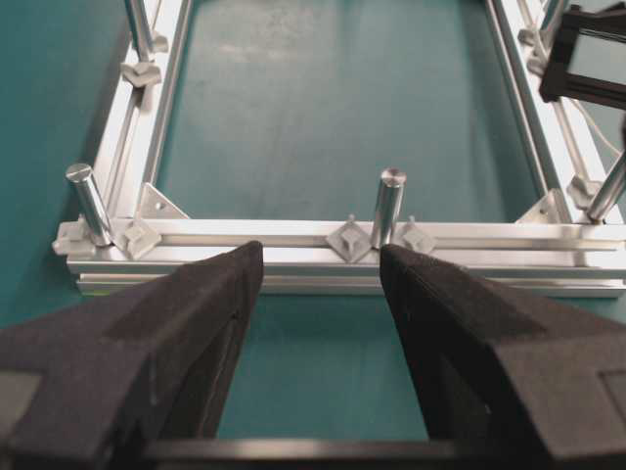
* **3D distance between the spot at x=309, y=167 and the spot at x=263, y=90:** 8 centimetres.
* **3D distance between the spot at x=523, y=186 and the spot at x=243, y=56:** 23 centimetres.
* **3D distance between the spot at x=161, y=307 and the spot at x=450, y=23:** 47 centimetres.
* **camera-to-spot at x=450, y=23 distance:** 50 centimetres.
